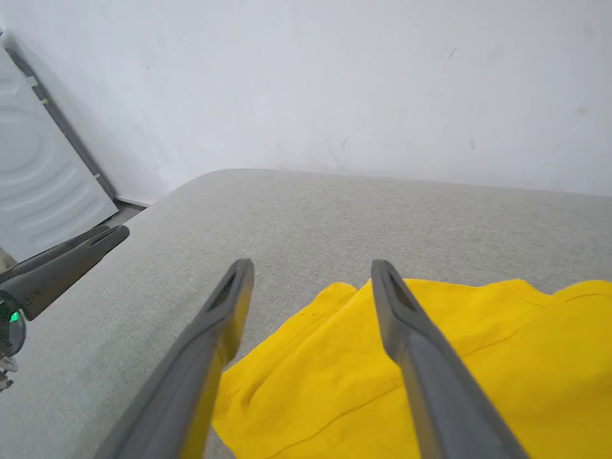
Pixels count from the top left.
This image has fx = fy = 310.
Is point column 93, row 427 or point column 556, row 344 the nearer one?
a. point column 93, row 427
b. point column 556, row 344
b.

Depth of point column 262, row 305 from the viewer?
a. 11 inches
b. 17 inches
a.

i need the depth for point column 290, row 27
a. 32 inches
b. 20 inches
b.

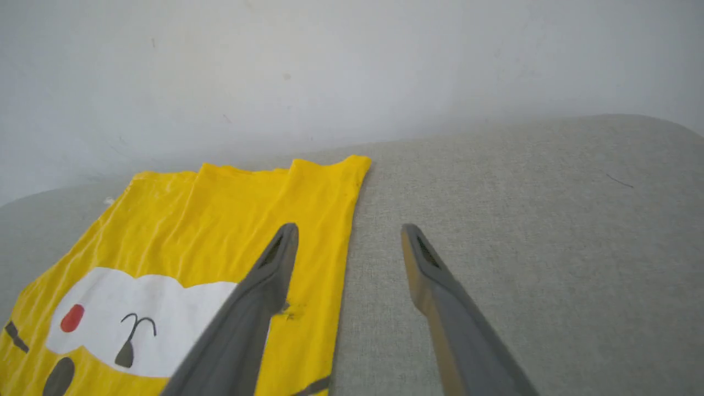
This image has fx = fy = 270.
Is point column 245, row 259 or point column 586, row 377 the nearer one?
a. point column 245, row 259
b. point column 586, row 377
b.

Depth of point column 425, row 197 from the viewer?
a. 16 inches
b. 10 inches
b.

i need the depth for point column 574, row 263
a. 4 inches
b. 8 inches
c. 2 inches
b.

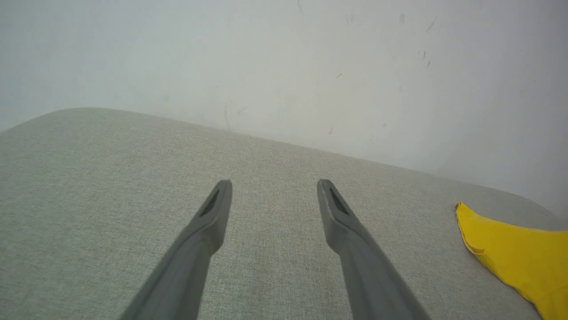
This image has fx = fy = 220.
Is point column 223, row 86 or point column 47, row 131 the nearer one?
a. point column 47, row 131
b. point column 223, row 86
a.

Depth of point column 57, row 299 from the viewer?
5 inches

i need the depth for point column 119, row 144
a. 6 inches
b. 4 inches
c. 8 inches
d. 11 inches
d.

